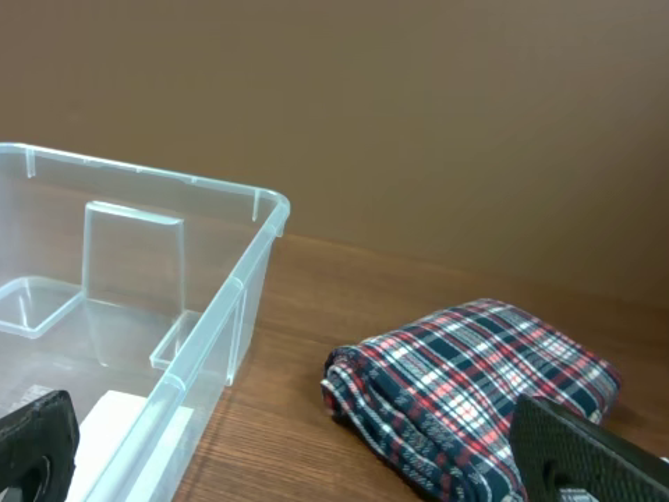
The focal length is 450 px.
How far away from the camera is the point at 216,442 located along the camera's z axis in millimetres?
304

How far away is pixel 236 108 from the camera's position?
0.569 metres

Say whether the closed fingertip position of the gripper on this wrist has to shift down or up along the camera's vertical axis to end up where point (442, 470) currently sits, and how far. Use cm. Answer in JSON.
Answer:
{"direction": "down", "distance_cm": 9.6}

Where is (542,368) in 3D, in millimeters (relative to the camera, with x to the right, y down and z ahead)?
(169, 96, 378)

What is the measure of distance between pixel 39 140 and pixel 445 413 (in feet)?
2.117

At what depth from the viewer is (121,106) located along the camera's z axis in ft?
1.916

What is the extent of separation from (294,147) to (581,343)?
40.6cm

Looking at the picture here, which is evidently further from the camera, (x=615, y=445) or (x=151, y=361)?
(x=151, y=361)

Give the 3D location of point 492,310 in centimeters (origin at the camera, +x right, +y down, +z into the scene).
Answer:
(14.9, 5.6, 43.8)

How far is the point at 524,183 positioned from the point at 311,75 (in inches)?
11.55

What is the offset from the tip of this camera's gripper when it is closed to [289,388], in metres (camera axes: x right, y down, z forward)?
(-0.031, 0.077, 0.270)

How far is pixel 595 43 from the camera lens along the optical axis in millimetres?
500

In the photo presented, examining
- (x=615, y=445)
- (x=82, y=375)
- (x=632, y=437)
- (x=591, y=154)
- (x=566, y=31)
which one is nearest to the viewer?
(x=615, y=445)

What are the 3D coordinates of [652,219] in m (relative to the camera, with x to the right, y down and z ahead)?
(0.391, -0.039, 0.579)

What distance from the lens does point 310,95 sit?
0.553 metres

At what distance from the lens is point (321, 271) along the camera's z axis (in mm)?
555

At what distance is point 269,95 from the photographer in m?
0.558

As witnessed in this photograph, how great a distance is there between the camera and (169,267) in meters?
0.388

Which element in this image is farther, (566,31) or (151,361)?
(566,31)

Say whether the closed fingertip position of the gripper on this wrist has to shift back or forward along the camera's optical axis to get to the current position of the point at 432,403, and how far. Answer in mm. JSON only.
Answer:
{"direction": "forward", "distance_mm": 217}

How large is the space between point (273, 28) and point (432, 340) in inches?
15.56

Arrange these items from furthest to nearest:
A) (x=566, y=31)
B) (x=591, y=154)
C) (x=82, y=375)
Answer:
(x=591, y=154), (x=566, y=31), (x=82, y=375)

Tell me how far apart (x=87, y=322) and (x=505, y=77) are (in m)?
0.505

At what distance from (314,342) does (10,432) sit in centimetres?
36.1

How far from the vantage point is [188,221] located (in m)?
0.369

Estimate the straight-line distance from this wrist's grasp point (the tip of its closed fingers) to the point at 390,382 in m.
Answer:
0.232

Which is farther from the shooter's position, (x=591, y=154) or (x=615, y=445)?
(x=591, y=154)
